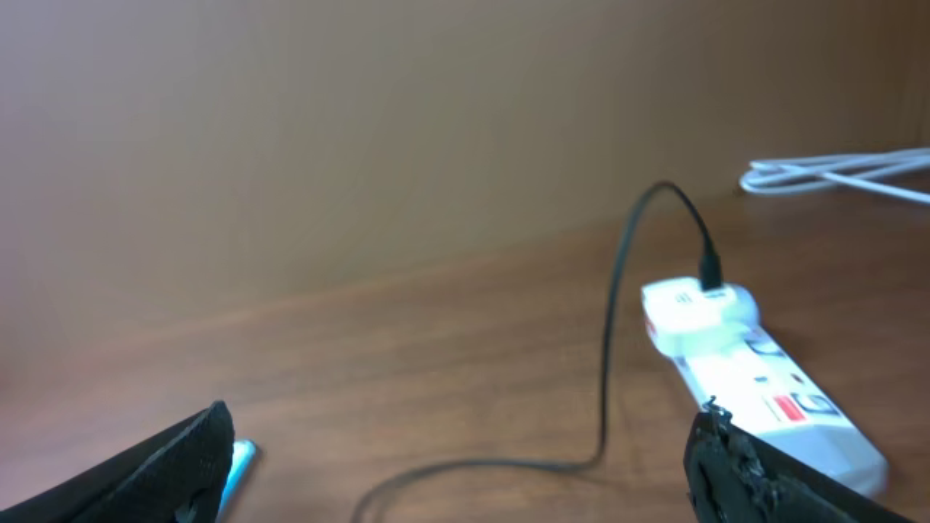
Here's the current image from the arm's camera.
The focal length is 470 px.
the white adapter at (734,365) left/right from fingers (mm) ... right by 179
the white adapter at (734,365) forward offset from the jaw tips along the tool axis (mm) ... 181
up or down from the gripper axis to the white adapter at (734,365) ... down
